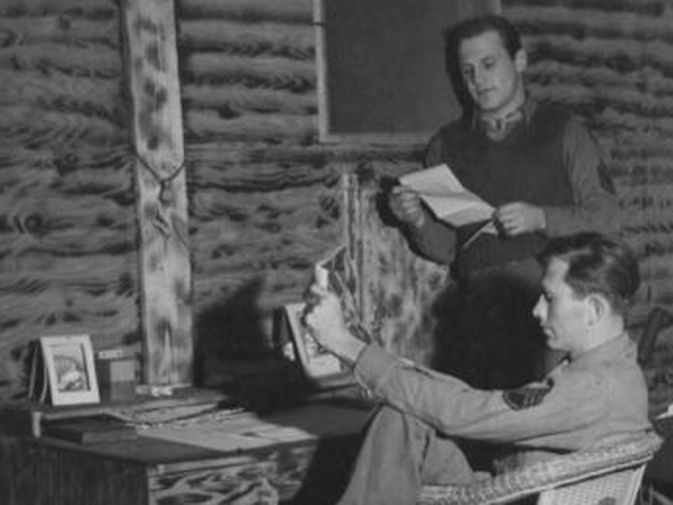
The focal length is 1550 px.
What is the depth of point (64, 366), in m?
5.81
